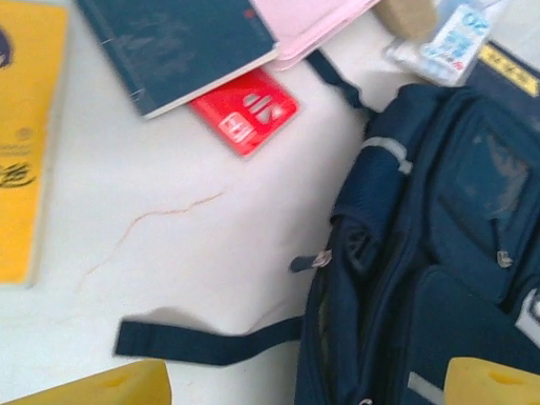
Which direction, left or right, would a camera pan that heads toward the book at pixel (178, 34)?
left
Suppose the book is slid to the right in the camera's view while the gripper stays still. Relative to the gripper, is the book moving away from it or toward it?
toward it
